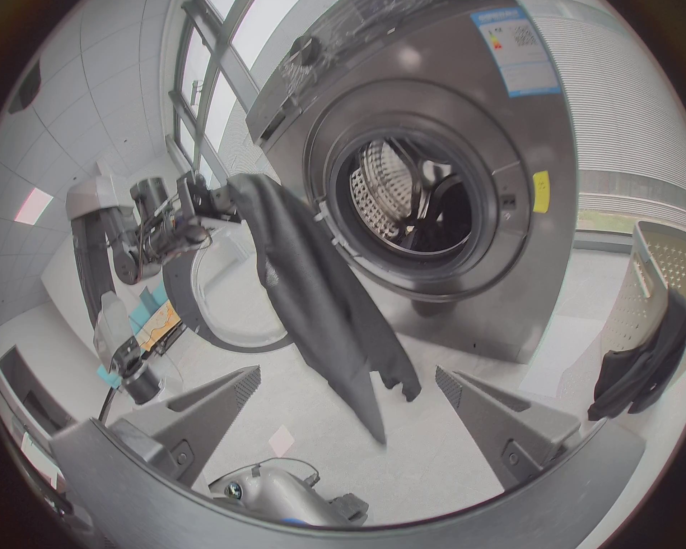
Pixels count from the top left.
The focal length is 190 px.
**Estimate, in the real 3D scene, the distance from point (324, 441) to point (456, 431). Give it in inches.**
15.2 inches

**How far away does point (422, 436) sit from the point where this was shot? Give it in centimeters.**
36.8 centimeters

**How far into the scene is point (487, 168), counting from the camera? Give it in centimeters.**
18.9 centimeters

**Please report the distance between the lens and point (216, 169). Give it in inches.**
80.0 inches

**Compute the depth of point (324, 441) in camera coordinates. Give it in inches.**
18.2 inches

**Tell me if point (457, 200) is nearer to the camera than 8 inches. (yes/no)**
no

